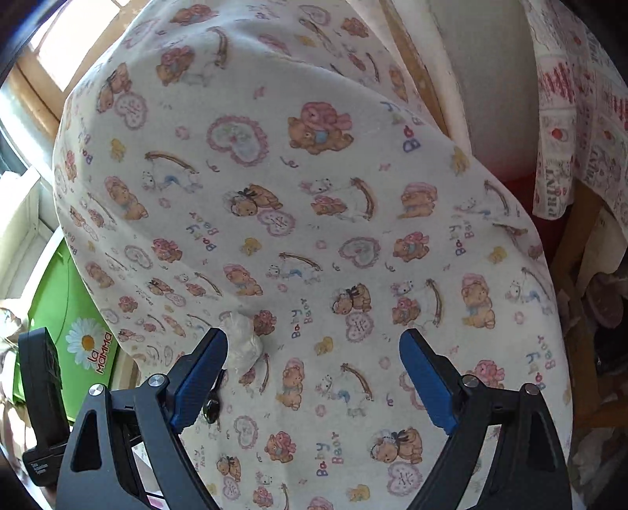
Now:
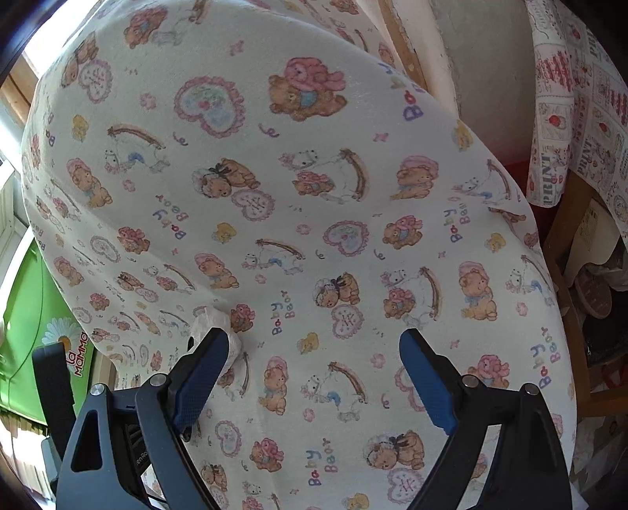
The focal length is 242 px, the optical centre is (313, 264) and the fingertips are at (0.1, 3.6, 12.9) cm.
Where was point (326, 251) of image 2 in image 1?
[342, 263]
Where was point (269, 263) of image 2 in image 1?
[290, 274]
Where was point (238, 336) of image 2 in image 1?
[260, 339]
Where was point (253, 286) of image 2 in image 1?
[275, 294]
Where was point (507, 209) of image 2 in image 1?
[509, 224]
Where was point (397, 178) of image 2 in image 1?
[401, 201]
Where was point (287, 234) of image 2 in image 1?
[307, 248]
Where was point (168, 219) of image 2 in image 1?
[200, 233]
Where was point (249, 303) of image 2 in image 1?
[272, 309]
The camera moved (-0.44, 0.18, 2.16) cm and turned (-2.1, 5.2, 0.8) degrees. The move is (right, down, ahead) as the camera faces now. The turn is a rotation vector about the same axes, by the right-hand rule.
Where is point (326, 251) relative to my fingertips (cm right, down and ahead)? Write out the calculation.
Match in image 1: (342, 263)
Lens distortion: small
With the camera's turn undone = (342, 263) rotated by (2.1, -5.2, -0.8) degrees = (320, 254)
Disparity in x = 320 - 326 = -6 px, too small to triangulate
Depth by eye ≈ 18.8 cm
Right of the camera = (x - centre x) * depth / focal length = (326 - 313) * 18.8 / 242 = 1.0 cm
Down from the camera = (y - centre y) * depth / focal length = (251 - 264) * 18.8 / 242 = -1.0 cm
Offset = (right, down, depth) - fingertips = (1.0, -1.0, 18.8) - (0.1, 3.6, 12.9) = (0.9, -4.6, 5.9) cm
Between the fingers? no
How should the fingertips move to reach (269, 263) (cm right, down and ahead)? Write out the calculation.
Match in image 1: (290, 274)
Lens distortion: small
With the camera's turn undone = (290, 274) rotated by (2.1, -5.2, -0.8) degrees = (268, 266)
Disparity in y = 266 - 263 = 3 px, too small to triangulate
Depth by eye ≈ 19.2 cm
Right of the camera = (x - centre x) * depth / focal length = (269 - 313) * 19.2 / 242 = -3.5 cm
Down from the camera = (y - centre y) * depth / focal length = (263 - 264) * 19.2 / 242 = -0.1 cm
Offset = (right, down, depth) - fingertips = (-3.5, -0.1, 19.2) - (0.1, 3.6, 12.9) = (-3.6, -3.7, 6.3) cm
Between the fingers? no
